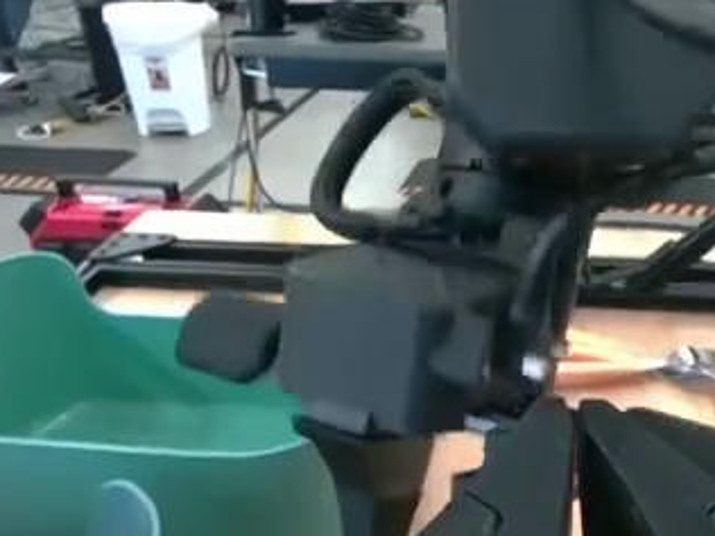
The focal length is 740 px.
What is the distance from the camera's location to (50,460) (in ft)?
1.149

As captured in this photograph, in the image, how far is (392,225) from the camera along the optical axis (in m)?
0.229

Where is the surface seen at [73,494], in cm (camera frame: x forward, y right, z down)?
(35.7, -12.5, 10.3)

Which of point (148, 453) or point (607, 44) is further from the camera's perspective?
point (148, 453)

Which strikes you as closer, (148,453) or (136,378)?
(148,453)

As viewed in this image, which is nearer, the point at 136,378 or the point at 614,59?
the point at 614,59

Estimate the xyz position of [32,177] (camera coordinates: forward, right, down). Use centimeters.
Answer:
(352.2, -136.9, -38.6)

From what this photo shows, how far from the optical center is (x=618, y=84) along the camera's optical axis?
0.487 feet

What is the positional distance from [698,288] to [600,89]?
1.817 feet

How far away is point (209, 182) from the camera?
133.01 inches

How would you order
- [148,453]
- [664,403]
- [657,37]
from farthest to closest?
[664,403]
[148,453]
[657,37]

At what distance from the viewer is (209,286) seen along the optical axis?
28.22 inches

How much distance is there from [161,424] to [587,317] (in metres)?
0.353

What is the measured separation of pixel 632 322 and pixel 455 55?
0.518 metres

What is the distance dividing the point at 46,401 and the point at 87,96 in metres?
4.158

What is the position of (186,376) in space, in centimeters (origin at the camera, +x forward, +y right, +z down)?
(53.8, -11.4, 7.6)

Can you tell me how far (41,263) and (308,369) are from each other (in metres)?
0.394

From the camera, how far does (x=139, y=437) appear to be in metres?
0.525

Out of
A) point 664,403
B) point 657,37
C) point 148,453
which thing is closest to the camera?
point 657,37

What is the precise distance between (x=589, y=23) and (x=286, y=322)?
9.9cm

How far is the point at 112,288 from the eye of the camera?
2.375ft

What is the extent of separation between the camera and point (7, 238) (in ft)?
9.798

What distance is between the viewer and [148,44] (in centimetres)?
369.4
